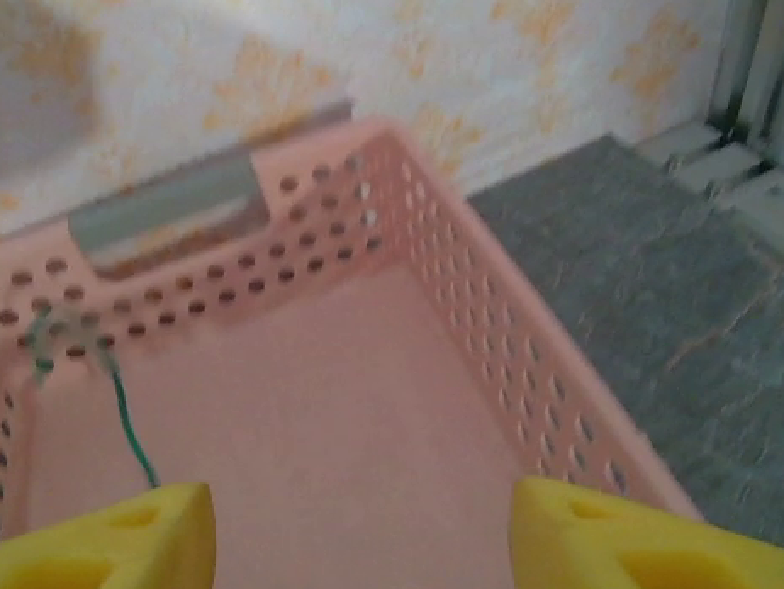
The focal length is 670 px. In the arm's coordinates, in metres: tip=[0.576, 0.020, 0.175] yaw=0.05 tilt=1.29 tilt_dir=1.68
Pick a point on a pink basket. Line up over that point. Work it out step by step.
Pink basket: pixel (487, 333)
Going straight down, the gripper lands: below the picture
Gap right in the picture ≈ 0.028 m
Gap up in the picture ≈ 0.111 m
Picture right, in the arm's axes = (cos(yaw), sin(yaw)) = (cos(0.05), sin(0.05)) = (0.999, 0.050)
Picture up, in the arm's axes = (-sin(yaw), cos(yaw)) = (-0.050, 0.999)
Move = gap right * picture right + gap up * picture up = 0.028 * (0.999, 0.050) + 0.111 * (-0.050, 0.999) = (0.022, 0.112) m
Goal = tip + move = (0.576, 0.020) + (0.022, 0.112) = (0.598, 0.132) m
Distance to move = sqrt(0.022^2 + 0.112^2) = 0.114 m
Already lined up (within 0.02 m)? 0.114 >= 0.02, so no
